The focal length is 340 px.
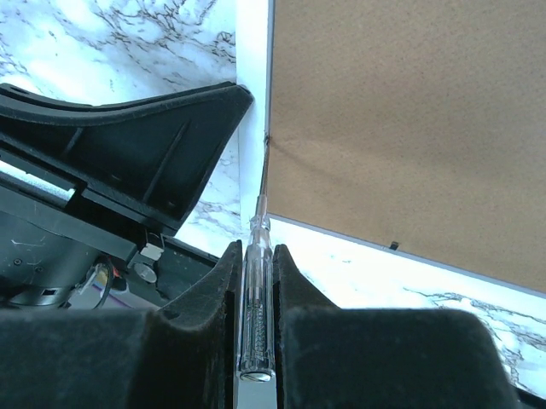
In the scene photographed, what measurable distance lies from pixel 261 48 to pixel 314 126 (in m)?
0.05

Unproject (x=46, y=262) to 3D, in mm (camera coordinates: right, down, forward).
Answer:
(-107, 26, 155)

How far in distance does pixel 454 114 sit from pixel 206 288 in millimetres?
143

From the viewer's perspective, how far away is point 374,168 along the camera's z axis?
19.5 centimetres

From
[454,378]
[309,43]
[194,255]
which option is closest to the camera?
[454,378]

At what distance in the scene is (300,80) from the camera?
178 mm

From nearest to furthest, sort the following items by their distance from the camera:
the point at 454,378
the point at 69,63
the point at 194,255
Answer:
the point at 454,378 → the point at 69,63 → the point at 194,255

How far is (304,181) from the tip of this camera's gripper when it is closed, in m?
0.08

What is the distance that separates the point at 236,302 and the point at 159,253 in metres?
0.08

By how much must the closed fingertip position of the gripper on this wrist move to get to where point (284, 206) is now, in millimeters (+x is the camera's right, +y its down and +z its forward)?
(12, -20, 91)

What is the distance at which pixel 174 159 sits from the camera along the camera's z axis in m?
0.17

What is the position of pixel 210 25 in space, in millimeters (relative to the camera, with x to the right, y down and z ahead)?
(-38, -107, 195)

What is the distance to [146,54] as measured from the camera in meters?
0.22

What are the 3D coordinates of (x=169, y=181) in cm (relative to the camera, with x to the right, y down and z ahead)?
(-5.5, -1.3, 17.1)

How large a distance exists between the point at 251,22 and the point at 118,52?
11.8 cm

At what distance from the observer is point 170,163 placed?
169mm

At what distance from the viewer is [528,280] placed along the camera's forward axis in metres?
0.21

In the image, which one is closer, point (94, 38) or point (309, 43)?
point (309, 43)

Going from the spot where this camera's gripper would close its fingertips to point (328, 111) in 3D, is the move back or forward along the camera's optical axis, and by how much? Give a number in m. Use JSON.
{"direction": "forward", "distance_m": 0.032}

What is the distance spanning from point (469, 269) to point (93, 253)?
0.23 meters

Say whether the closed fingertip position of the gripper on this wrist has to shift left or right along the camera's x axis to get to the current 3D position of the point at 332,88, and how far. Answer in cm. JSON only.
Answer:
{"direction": "right", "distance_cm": 3.5}

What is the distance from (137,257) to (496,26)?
0.18 meters

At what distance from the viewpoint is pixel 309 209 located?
9.22 inches

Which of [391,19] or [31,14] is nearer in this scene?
[391,19]

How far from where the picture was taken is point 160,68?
225mm

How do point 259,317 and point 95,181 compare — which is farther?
point 95,181

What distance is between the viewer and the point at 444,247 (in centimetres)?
21.7
